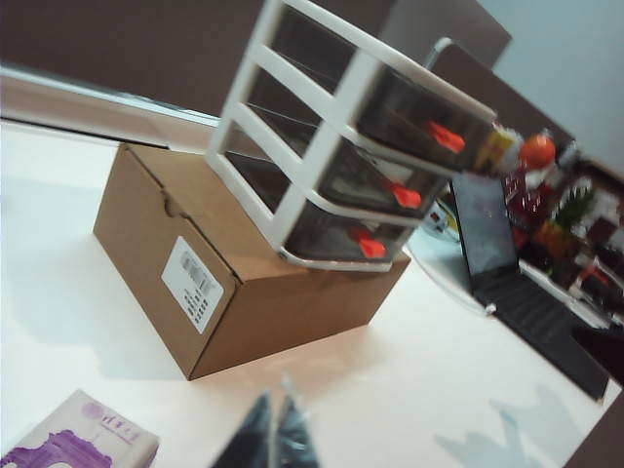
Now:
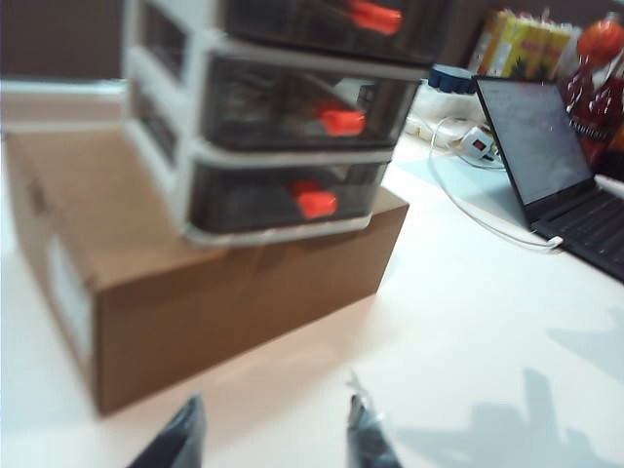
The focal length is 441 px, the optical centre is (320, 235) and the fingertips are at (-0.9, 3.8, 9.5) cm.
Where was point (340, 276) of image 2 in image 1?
[357, 305]
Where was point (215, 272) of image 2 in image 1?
[297, 284]
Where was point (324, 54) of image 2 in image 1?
[406, 152]
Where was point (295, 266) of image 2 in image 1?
[338, 291]
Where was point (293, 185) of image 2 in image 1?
[352, 232]
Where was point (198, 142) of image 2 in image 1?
[314, 192]
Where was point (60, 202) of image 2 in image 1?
[188, 211]
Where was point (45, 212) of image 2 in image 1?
[170, 215]
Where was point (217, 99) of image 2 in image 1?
[337, 168]
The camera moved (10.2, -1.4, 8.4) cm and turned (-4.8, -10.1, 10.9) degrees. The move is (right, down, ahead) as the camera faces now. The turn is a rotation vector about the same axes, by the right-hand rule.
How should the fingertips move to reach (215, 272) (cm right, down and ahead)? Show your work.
Same point in image 1: (297, 284)
Lens distortion: small
Without the rotation = (297, 284) rotated by (4.8, 10.1, -10.9) degrees = (381, 243)
Parallax in x = 381 - 215 = 166 px
Pixels from centre = 381 - 320 = 61 px
Depth = (focal length × move right - pixels from centre × move ahead) / parallax = (441 × 10.2 - 61 × 8.4) / 166 = (4498.2 - 512.4) / 166 = 3985.8 / 166 = 24.0 cm
Right of the camera = (x - centre x) × depth / focal length = (215 - 320) × 24.0 / 441 = -5.7 cm
Down from the camera = (y - centre y) × depth / focal length = (272 - 235) × 24.0 / 441 = 2.0 cm
From the fingertips = (right, down, depth) - fingertips = (-5.7, 2.0, 24.0) - (-0.9, 3.8, 9.5) = (-4.8, -1.8, 14.5) cm
Would closing now pinch that exact spot? no
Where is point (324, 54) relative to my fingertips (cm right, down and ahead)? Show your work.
Same point in image 1: (406, 152)
Lens distortion: small
Without the rotation = (406, 152) rotated by (4.8, 10.1, -10.9) degrees = (470, 84)
Parallax in x = 470 - 324 = 146 px
Pixels from centre = 470 - 320 = 150 px
Depth = (focal length × move right - pixels from centre × move ahead) / parallax = (441 × 10.2 - 150 × 8.4) / 146 = (4498.2 - 1260) / 146 = 3238.2 / 146 = 22.2 cm
Right of the camera = (x - centre x) × depth / focal length = (324 - 320) × 22.2 / 441 = 0.2 cm
Down from the camera = (y - centre y) × depth / focal length = (54 - 235) × 22.2 / 441 = -9.1 cm
From the fingertips = (right, down, depth) - fingertips = (0.2, -9.1, 22.2) - (-0.9, 3.8, 9.5) = (1.1, -12.9, 12.7) cm
Would closing now pinch that exact spot? no
